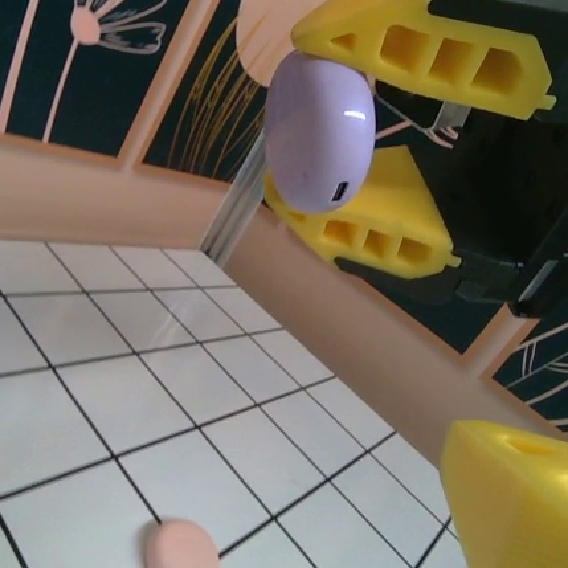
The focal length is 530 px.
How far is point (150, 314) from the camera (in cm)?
60.9
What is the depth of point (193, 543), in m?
0.342
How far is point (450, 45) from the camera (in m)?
0.130
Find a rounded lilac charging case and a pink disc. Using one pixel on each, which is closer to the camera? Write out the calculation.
Rounded lilac charging case: pixel (318, 105), depth ≈ 13.8 cm
Pink disc: pixel (179, 546), depth ≈ 33.6 cm
Comparison: 13.8 < 33.6
Closer: rounded lilac charging case
